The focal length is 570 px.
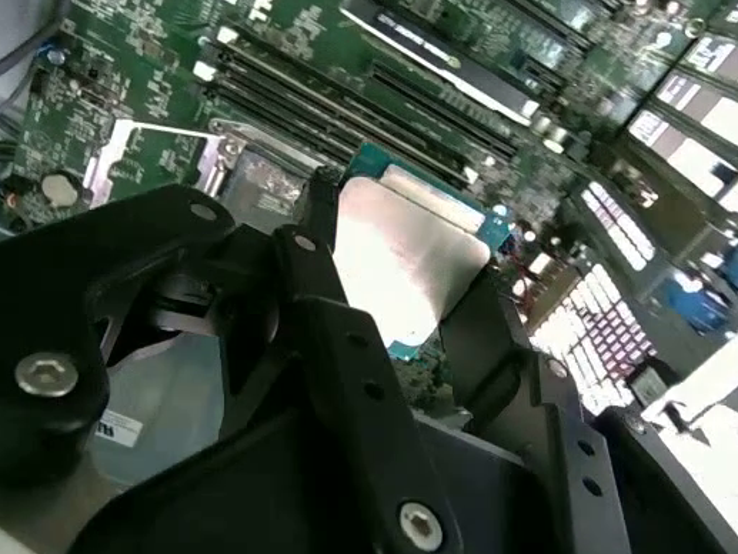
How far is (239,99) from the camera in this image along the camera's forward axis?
296 mm

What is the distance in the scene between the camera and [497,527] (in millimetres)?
75

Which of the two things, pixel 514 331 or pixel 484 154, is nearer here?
pixel 514 331

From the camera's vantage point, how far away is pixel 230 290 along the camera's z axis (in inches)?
4.13

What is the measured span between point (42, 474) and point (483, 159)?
286mm

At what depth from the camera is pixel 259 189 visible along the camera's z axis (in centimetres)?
32.4

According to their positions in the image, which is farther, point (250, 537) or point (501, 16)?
point (501, 16)

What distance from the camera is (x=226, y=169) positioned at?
0.315 metres

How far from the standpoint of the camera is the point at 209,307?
10.4cm

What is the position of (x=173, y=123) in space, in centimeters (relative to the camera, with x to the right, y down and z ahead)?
(-10.7, -8.4, 30.8)

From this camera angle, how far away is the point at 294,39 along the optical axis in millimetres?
286

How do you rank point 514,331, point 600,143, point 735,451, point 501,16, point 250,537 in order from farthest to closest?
point 735,451 → point 600,143 → point 501,16 → point 514,331 → point 250,537

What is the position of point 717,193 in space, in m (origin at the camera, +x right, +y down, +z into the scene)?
(0.137, -0.033, 0.224)

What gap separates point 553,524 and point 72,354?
0.212 feet

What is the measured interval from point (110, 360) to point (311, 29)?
23.5cm

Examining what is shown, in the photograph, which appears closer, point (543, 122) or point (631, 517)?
point (631, 517)

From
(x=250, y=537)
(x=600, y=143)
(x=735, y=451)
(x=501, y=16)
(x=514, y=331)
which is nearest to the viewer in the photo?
(x=250, y=537)

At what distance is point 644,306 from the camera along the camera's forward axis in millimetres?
235

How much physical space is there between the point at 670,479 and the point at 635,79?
0.829 feet

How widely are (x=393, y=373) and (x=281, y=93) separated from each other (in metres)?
0.246

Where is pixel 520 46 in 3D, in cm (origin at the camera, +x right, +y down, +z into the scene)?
(7.5, -11.5, 28.5)

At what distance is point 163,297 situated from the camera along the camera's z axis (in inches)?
3.92

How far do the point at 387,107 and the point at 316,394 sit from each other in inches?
9.78
